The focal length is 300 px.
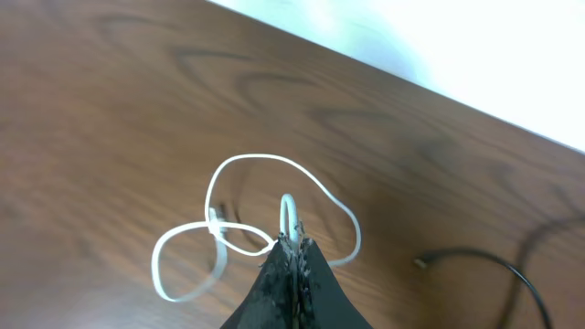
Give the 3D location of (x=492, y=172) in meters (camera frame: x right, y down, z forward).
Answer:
(0.248, 0.011, 0.360)

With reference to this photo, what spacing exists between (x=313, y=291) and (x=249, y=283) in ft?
0.786

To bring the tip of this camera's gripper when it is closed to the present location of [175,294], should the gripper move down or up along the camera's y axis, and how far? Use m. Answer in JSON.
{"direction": "down", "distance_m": 0.088}

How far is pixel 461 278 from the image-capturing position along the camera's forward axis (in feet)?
1.006

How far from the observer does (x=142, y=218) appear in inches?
11.72

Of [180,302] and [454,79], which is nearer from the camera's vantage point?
[180,302]

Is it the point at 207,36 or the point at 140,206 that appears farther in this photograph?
the point at 207,36

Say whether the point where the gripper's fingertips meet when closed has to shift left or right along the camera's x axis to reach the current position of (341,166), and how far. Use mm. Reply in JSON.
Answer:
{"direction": "right", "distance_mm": 60}

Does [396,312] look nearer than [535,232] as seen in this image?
Yes

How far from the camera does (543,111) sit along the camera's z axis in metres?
0.359

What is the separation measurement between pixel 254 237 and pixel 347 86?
0.226m

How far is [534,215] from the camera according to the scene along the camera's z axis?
0.344m

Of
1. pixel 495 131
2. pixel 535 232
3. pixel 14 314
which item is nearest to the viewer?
pixel 14 314

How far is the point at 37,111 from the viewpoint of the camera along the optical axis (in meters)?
0.331

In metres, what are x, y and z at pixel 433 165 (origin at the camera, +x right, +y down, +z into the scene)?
(0.173, 0.003, 0.356)

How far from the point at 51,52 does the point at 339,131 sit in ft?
1.209

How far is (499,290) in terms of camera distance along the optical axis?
0.305m

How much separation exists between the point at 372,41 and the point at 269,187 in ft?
0.741

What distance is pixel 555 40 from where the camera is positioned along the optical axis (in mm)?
289

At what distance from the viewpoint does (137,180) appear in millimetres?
312

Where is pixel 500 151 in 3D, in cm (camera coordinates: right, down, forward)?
(26.8, -1.5, 37.4)

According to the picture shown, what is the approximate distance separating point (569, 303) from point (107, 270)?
46.5cm

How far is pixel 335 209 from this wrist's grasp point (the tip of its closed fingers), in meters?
0.233

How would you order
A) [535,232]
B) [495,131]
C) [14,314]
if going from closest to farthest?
1. [14,314]
2. [535,232]
3. [495,131]

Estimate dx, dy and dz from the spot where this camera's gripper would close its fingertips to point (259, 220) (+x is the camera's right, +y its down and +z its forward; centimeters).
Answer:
(-3.2, 2.5, 21.4)

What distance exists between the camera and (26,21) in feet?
1.238

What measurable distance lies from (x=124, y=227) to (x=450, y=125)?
0.398 meters
